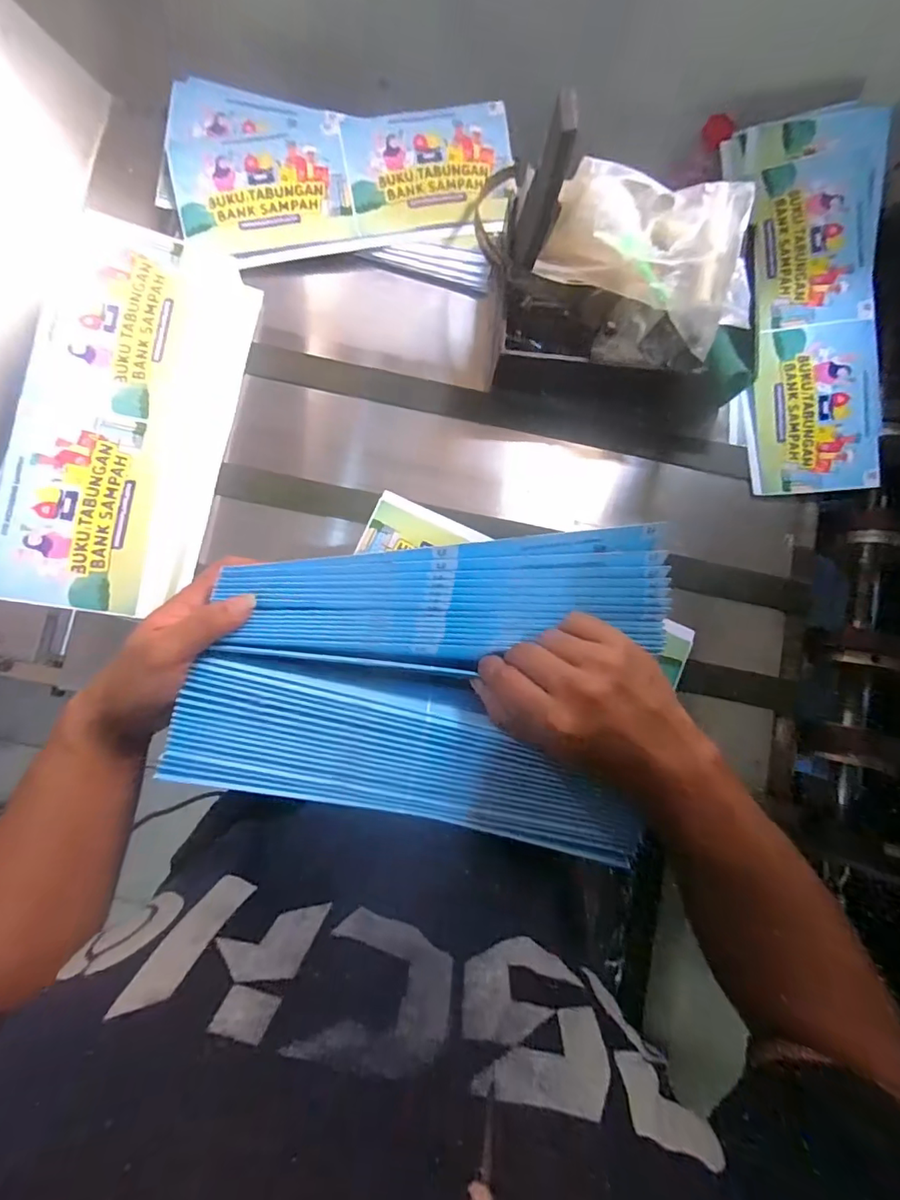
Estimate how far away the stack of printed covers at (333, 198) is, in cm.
47.0
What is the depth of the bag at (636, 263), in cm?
43.3
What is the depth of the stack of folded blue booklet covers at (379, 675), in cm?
36.1
